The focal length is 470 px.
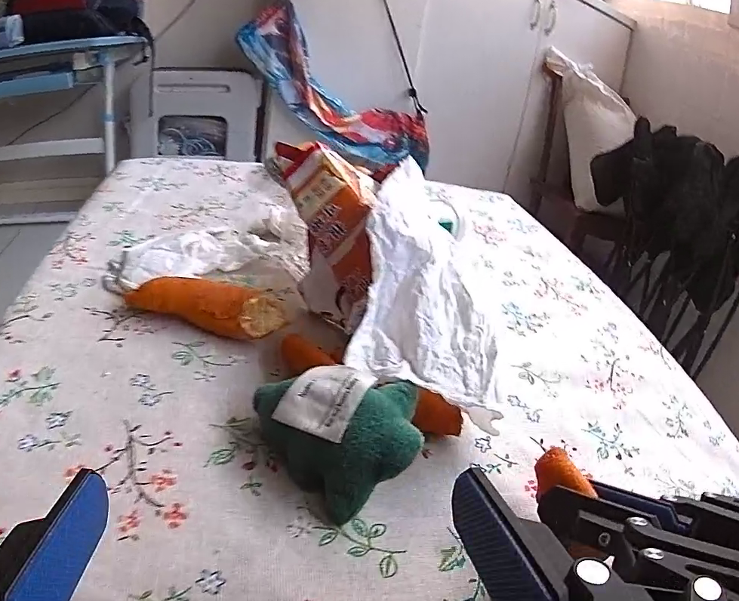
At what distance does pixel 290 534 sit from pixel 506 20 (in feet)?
4.851

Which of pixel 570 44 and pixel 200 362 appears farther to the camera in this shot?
pixel 570 44

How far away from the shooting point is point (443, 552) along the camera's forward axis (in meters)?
0.158

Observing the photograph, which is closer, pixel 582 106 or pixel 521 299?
pixel 521 299

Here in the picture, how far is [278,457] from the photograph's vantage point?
0.181 metres

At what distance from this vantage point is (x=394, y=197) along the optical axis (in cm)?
26.0

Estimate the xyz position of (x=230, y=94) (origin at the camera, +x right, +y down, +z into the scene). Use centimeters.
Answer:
(-35.2, -57.1, 114.4)

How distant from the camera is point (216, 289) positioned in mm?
243

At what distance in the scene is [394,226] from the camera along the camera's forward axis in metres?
0.245

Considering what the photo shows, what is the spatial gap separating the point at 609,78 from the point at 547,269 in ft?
4.517

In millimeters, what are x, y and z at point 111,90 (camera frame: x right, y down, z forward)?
(-665, -599, 1035)

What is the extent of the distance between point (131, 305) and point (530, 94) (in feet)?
4.765

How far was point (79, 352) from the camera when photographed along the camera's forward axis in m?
0.203

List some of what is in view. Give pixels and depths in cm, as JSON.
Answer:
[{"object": "blue desk", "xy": [16, 76], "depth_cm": 76.1}, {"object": "juice carton", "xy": [332, 212], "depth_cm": 26.7}]

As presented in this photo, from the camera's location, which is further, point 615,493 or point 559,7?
point 559,7

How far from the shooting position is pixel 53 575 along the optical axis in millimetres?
62

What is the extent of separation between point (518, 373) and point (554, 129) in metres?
1.371

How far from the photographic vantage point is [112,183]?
15.54 inches
